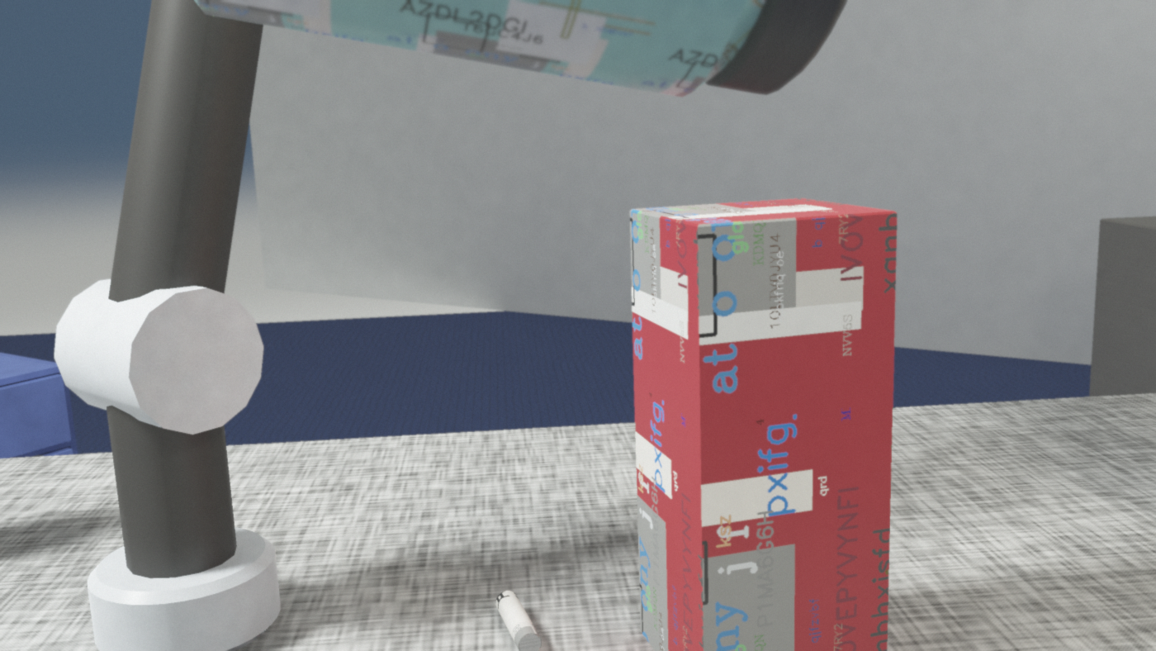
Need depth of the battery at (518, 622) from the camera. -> Approx. 46.2 centimeters
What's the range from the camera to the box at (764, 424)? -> Approx. 38.7 centimeters
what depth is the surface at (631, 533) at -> Approx. 58.1 centimeters
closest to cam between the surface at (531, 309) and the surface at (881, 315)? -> The surface at (881, 315)
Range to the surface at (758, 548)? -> Approx. 39.5 centimeters
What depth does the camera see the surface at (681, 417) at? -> Approx. 39.7 centimeters
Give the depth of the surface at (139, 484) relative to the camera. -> Approx. 45.2 centimeters
